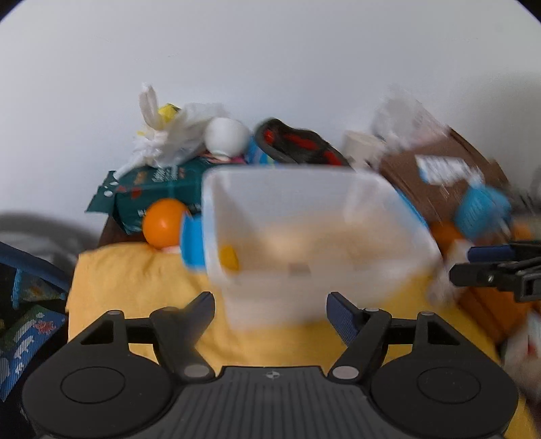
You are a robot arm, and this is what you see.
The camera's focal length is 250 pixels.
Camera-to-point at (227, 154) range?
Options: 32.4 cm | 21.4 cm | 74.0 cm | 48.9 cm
48.9 cm
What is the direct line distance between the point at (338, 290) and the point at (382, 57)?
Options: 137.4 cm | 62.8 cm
62.8 cm
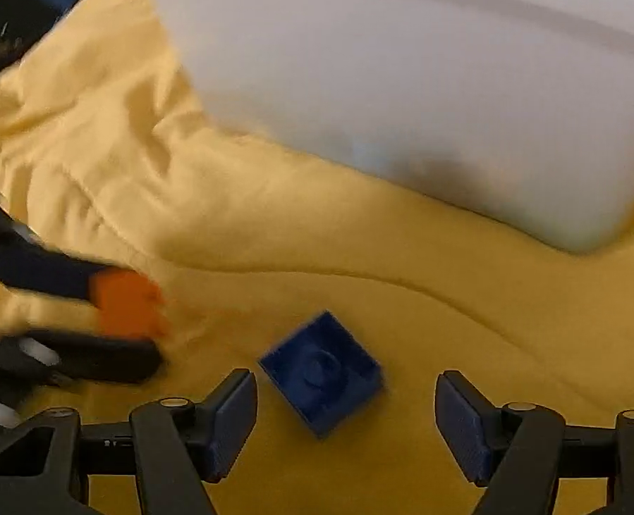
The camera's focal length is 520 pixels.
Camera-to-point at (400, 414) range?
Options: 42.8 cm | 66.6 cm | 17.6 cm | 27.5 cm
17.6 cm
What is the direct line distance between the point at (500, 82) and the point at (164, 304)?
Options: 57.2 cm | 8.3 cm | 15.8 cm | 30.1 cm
15.8 cm
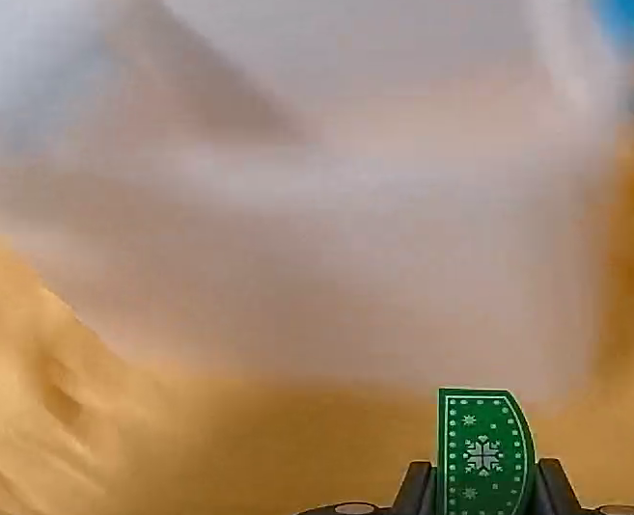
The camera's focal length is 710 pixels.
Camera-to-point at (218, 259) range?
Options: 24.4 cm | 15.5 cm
24.4 cm
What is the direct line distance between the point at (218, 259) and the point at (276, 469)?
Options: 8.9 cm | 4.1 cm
8.9 cm
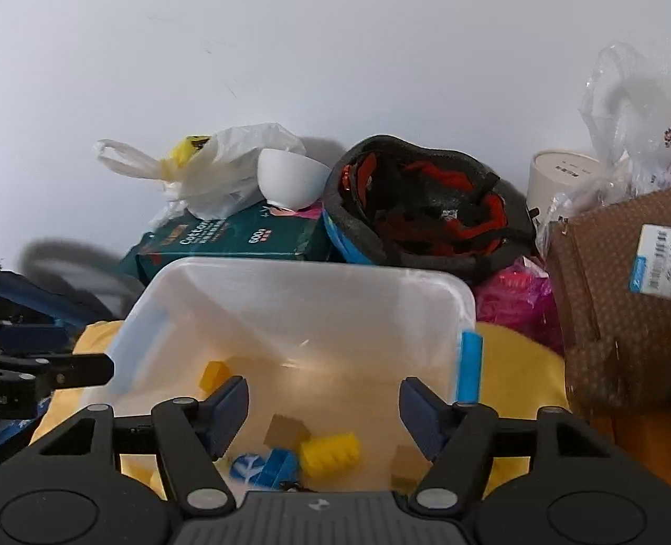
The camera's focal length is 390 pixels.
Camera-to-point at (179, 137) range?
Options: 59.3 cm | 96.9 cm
59.3 cm
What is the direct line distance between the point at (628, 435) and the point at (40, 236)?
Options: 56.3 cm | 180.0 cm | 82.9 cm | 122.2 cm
122.2 cm
